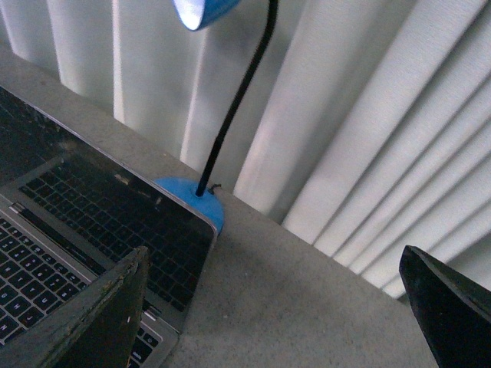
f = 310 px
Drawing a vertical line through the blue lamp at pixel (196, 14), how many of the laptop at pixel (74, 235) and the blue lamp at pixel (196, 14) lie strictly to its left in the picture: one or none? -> one
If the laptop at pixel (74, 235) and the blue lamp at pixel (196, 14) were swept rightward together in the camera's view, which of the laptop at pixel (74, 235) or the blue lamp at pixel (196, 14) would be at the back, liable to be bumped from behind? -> the laptop
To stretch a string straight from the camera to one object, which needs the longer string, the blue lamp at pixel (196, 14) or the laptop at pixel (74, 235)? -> the laptop
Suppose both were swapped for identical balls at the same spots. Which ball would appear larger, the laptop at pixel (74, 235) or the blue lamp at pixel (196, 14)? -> the blue lamp
